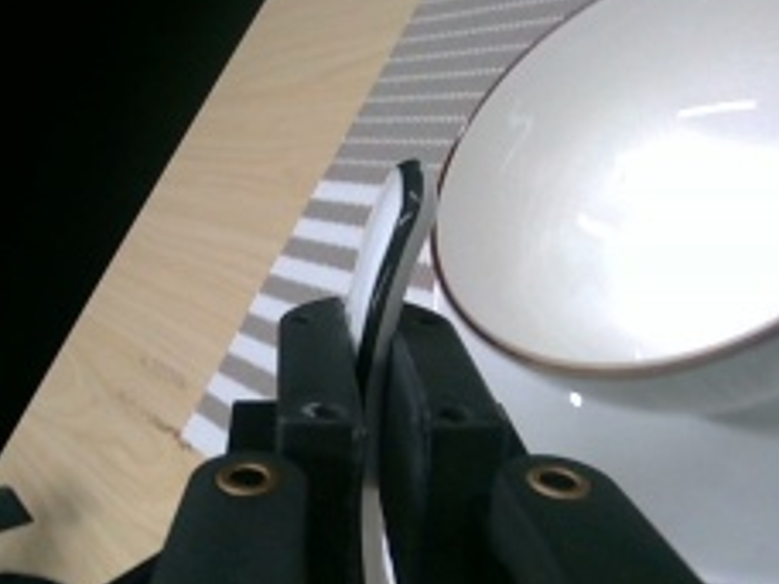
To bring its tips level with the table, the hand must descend 13.7 centimeters.
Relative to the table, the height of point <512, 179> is 6.2 centimeters.
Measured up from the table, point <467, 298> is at 7.1 centimeters.
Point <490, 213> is 6.4 centimeters above the table.
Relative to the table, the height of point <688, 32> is 6.3 centimeters.
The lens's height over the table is 21.0 centimeters.
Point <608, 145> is 5.6 centimeters above the table.
